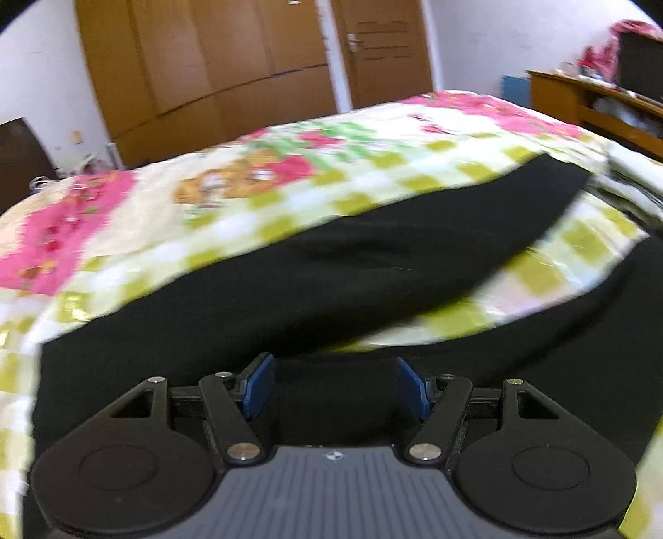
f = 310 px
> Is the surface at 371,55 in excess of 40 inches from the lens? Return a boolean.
True
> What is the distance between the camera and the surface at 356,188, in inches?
Depth: 18.1 inches.
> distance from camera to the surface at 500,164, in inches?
I'd estimate 17.6 inches.
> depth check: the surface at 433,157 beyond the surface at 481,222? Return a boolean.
True
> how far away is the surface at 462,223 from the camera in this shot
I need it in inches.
It's about 12.5 inches away.
